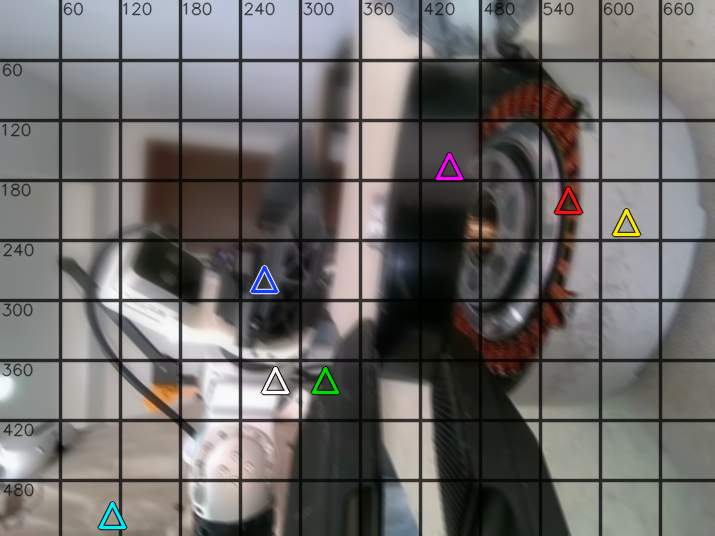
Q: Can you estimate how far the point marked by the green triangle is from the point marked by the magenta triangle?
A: 43 millimeters.
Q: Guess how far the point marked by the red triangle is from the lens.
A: 93 millimeters.
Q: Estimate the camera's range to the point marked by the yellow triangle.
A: 84 millimeters.
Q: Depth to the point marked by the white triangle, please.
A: 261 millimeters.
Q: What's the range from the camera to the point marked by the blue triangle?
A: 191 millimeters.
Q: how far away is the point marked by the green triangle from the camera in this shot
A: 79 millimeters.
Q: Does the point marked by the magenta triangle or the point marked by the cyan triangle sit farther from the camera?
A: The point marked by the cyan triangle.
